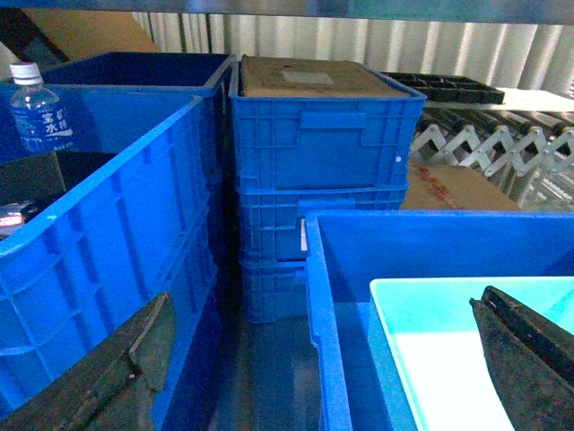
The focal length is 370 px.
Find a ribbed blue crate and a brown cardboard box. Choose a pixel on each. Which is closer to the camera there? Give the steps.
Ribbed blue crate: pixel (296, 143), depth ≈ 59.1 cm
Brown cardboard box: pixel (267, 76), depth ≈ 69.3 cm
Compare the depths: 59.1 < 69.3
Closer to the camera: ribbed blue crate
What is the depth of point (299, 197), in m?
0.636
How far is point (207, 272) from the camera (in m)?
0.640
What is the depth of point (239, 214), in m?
0.659
